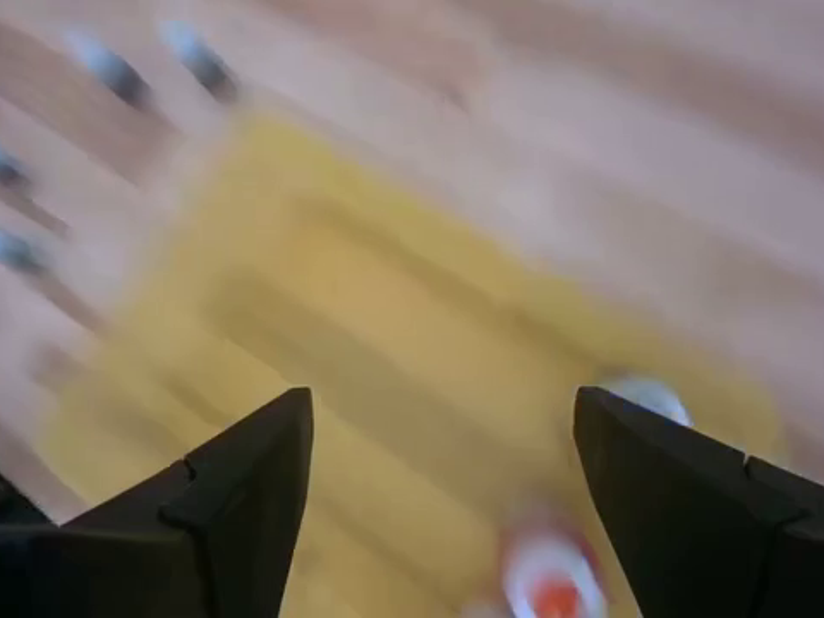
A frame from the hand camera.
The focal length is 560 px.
What's the planar correction from the current tool axis to the red bottle located at (548, 581)? Roughly is fine. Spell it out.
right two inches, down six inches
Say whether the arm needs to shift left or right to align with the tray located at (357, 345).
left
find the forward offset of the tray located at (357, 345) from the fingertips along the gripper's pointing direction
Roughly is fine. Spell it out.
seven inches
